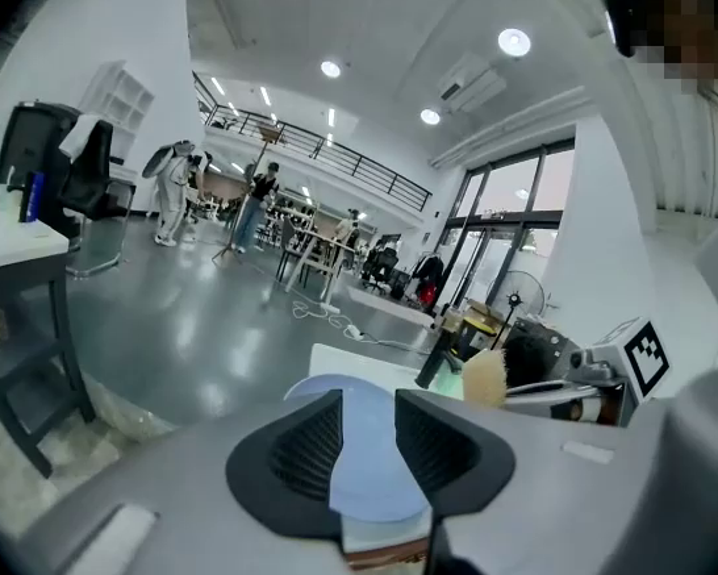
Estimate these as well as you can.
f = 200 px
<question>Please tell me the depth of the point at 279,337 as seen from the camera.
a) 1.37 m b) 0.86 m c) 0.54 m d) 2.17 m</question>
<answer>a) 1.37 m</answer>
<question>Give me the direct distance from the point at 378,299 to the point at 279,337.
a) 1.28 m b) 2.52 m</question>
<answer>b) 2.52 m</answer>
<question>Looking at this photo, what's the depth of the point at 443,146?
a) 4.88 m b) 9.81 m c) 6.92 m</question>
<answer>a) 4.88 m</answer>
